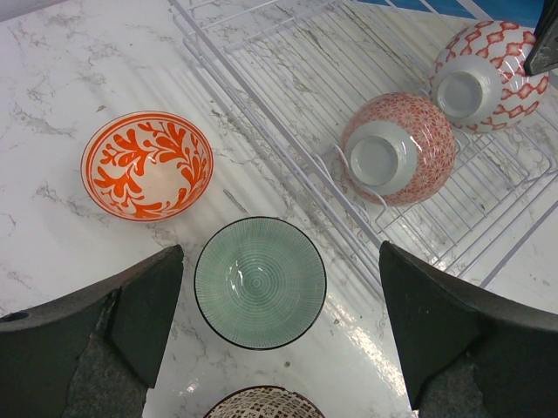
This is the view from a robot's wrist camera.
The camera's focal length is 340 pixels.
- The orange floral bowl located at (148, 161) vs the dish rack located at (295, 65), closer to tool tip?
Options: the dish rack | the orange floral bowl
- the orange floral bowl
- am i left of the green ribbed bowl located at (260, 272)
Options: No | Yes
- No
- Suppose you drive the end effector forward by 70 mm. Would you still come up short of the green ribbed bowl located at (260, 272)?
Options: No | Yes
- Yes
